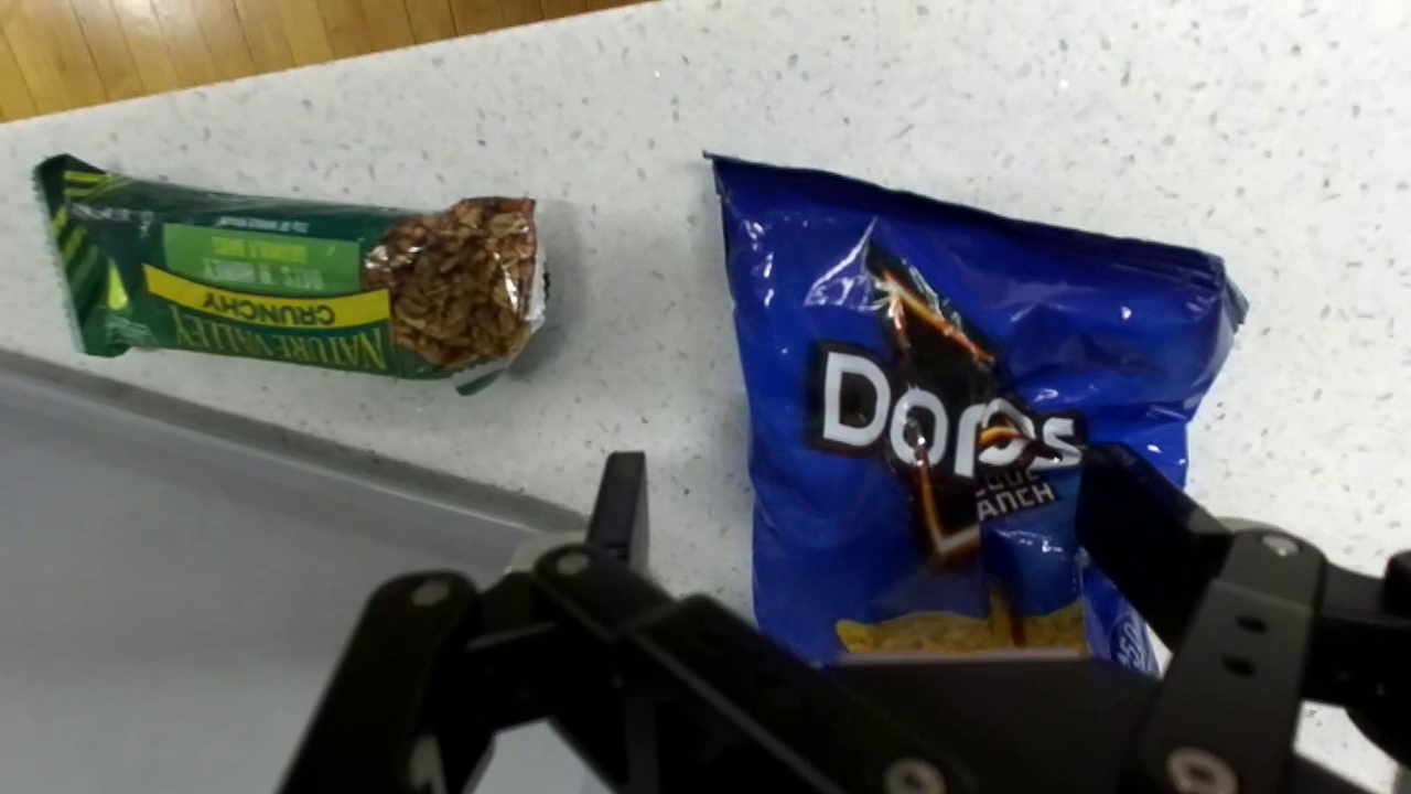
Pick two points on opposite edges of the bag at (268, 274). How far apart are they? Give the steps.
Real size ~ 13.5 cm
Opposite edges: (57, 254), (544, 301)
Size in pixels = sqrt((544 - 57)**2 + (301 - 254)**2) = 489 px
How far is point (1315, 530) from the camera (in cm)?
21.5
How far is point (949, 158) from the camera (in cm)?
19.2
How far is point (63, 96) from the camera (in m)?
0.244
